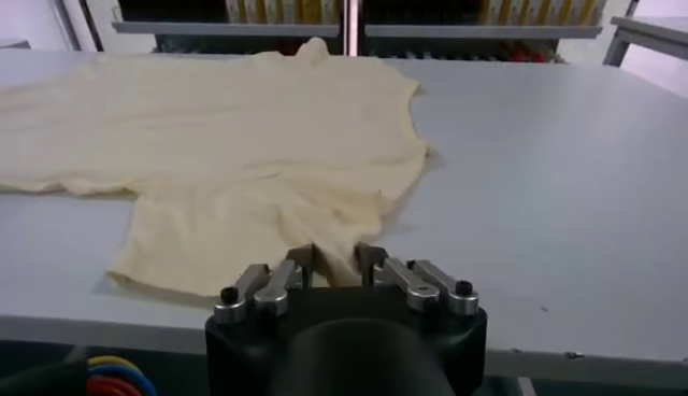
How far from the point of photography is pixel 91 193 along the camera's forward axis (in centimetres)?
37.3
